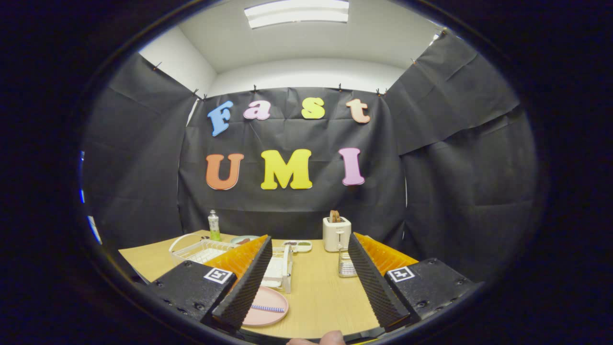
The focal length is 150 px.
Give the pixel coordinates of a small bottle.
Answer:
(213, 224)

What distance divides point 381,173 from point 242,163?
1.022m

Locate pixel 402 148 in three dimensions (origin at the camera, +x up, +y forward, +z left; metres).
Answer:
(0.248, 1.031, -0.717)

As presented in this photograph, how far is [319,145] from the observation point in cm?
110.3

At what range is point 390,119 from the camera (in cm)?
113.4

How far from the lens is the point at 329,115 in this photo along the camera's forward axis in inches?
45.34

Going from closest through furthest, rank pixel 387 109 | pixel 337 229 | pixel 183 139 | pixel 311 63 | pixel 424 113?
pixel 337 229
pixel 424 113
pixel 183 139
pixel 387 109
pixel 311 63

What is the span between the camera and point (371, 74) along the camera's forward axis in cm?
126.8

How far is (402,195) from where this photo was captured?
3.368ft

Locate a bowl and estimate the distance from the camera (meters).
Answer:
(242, 237), 0.787 meters

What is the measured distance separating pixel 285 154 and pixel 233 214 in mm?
611

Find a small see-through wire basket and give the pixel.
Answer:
(346,266)

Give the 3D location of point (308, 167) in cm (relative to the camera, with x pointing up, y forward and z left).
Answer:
(6.5, 106.6, 1.9)

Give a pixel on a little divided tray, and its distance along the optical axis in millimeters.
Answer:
[300, 246], 710 millimeters

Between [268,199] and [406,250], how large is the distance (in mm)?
1144

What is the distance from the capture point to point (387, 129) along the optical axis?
112.0cm

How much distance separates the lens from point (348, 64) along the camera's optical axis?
1.316 meters

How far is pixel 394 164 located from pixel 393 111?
1.783ft

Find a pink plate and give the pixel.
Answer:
(273, 314)

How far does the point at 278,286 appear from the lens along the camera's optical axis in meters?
0.334

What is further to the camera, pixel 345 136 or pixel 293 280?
pixel 345 136

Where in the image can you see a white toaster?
(336, 233)

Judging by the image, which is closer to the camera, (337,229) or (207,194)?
(337,229)
